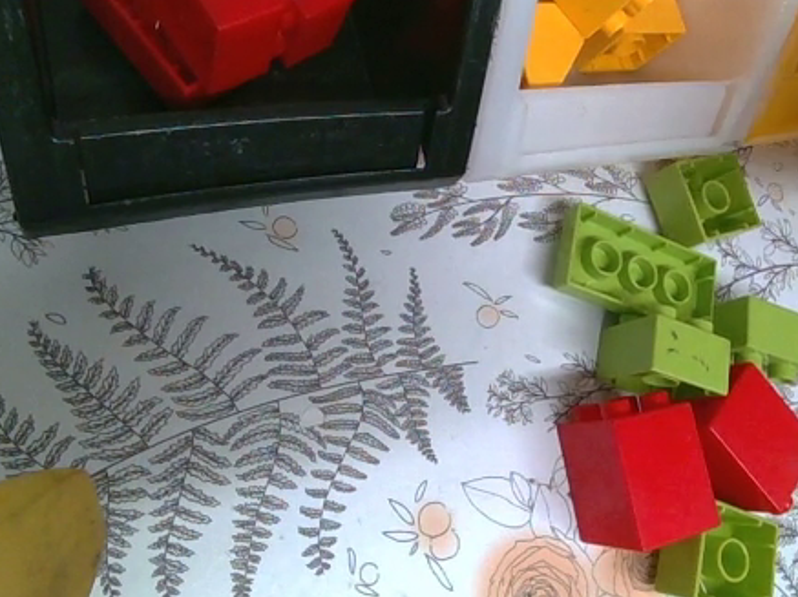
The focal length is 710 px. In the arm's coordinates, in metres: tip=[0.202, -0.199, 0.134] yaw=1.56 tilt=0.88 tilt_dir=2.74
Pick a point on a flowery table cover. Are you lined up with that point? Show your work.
Flowery table cover: at (309, 395)
Going straight down, the gripper lands at: (267, 494)
Gap right in the image ≈ 0.011 m
Gap up in the image ≈ 0.028 m
Image right, in the arm's axes = (cos(yaw), sin(yaw)) = (cos(1.56), sin(1.56)) = (0.011, 1.000)
Image up, in the arm's axes = (-sin(yaw), cos(yaw)) = (-1.000, 0.011)
Move = gap right * image right + gap up * image up = 0.011 * (0.011, 1.000) + 0.028 * (-1.000, 0.011) = (-0.028, 0.011) m
New position = tip + move = (0.202, -0.199) + (-0.028, 0.011) = (0.174, -0.188) m
Length of the move = sqrt((-0.028)^2 + 0.011^2) = 0.030 m
Lined up (within 0.02 m)? 0.030 >= 0.02, so no
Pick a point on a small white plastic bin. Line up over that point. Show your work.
Small white plastic bin: at (694, 99)
Going straight down, the gripper lands at: (267, 494)
Gap right in the image ≈ 0.131 m
Gap up in the image ≈ 0.130 m
Image right, in the arm's axes = (cos(yaw), sin(yaw)) = (cos(1.56), sin(1.56)) = (0.011, 1.000)
Image up, in the arm's axes = (-sin(yaw), cos(yaw)) = (-1.000, 0.011)
Move = gap right * image right + gap up * image up = 0.131 * (0.011, 1.000) + 0.130 * (-1.000, 0.011) = (-0.129, 0.132) m
New position = tip + move = (0.202, -0.199) + (-0.129, 0.132) = (0.073, -0.067) m
Length of the move = sqrt((-0.129)^2 + 0.132^2) = 0.185 m
Lined up to begin with (within 0.02 m)? 0.185 >= 0.02, so no
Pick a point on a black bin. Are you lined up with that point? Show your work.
Black bin: at (373, 115)
Going straight down, the gripper lands at: (267, 494)
Gap right in the image ≈ 0.012 m
Gap up in the image ≈ 0.098 m
Image right, in the arm's axes = (cos(yaw), sin(yaw)) = (cos(1.56), sin(1.56)) = (0.011, 1.000)
Image up, in the arm's axes = (-sin(yaw), cos(yaw)) = (-1.000, 0.011)
Move = gap right * image right + gap up * image up = 0.012 * (0.011, 1.000) + 0.098 * (-1.000, 0.011) = (-0.098, 0.013) m
New position = tip + move = (0.202, -0.199) + (-0.098, 0.013) = (0.104, -0.186) m
Length of the move = sqrt((-0.098)^2 + 0.013^2) = 0.099 m
Lined up (within 0.02 m)? 0.099 >= 0.02, so no
